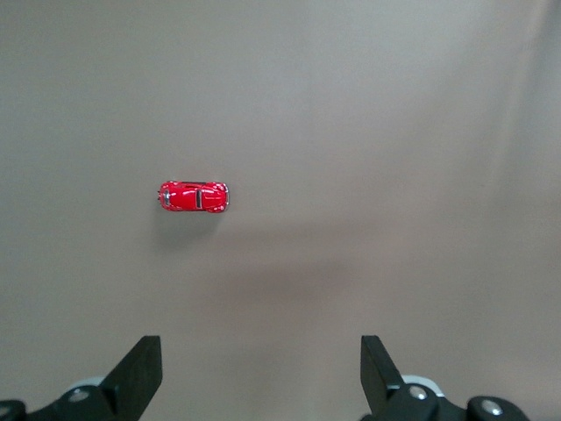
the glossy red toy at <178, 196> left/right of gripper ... left
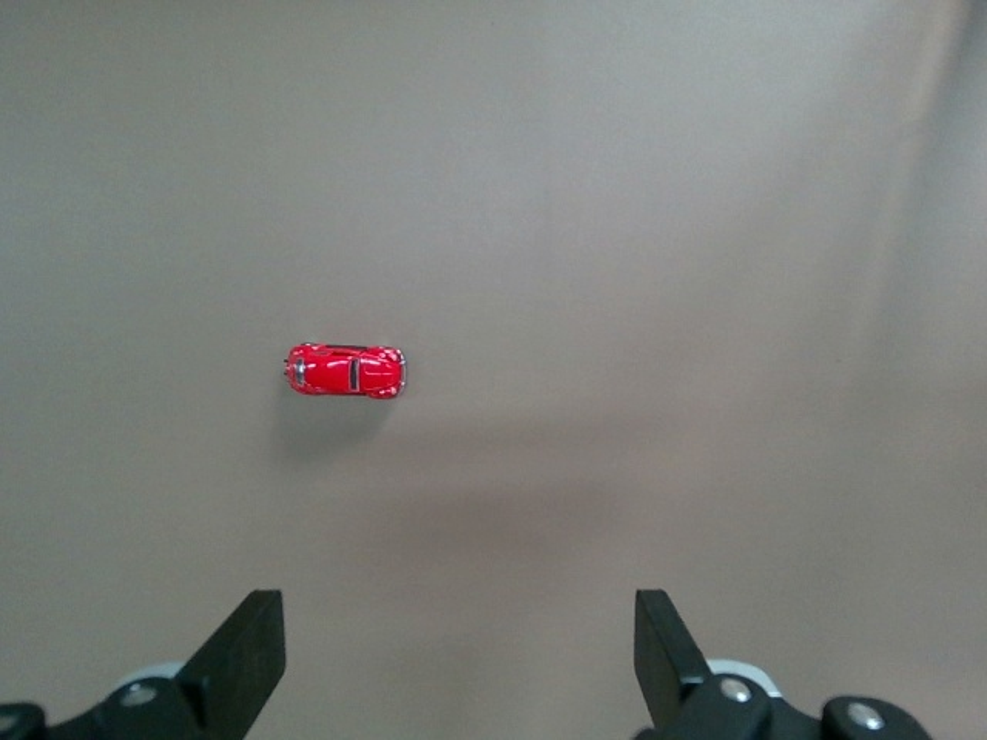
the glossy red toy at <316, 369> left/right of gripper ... left
